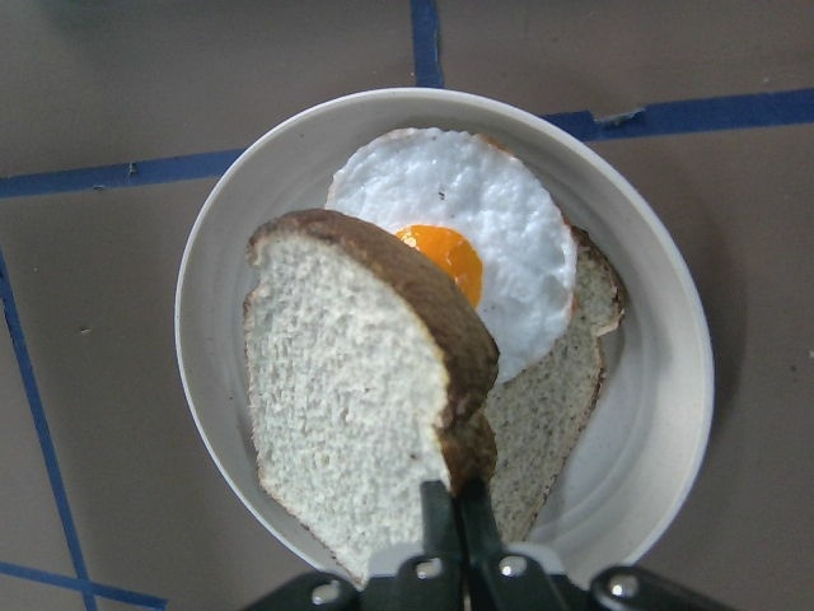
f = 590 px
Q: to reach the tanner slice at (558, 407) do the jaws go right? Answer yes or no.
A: yes
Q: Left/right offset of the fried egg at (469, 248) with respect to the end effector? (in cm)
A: 0.7 centimeters to the right
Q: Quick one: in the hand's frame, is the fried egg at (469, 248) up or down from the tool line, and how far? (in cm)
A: 7.2 centimeters up
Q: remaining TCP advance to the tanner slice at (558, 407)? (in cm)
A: 4.6 centimeters
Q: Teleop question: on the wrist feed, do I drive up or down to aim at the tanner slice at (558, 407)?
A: up
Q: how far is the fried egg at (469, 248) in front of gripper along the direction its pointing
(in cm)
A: 3.7 centimeters
